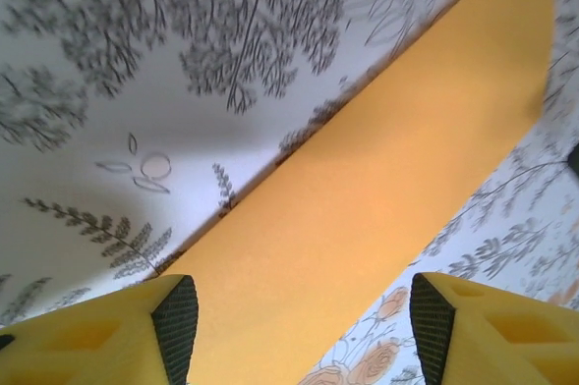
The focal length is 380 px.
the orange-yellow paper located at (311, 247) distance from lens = 135 mm
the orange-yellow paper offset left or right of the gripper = 3 mm to the right
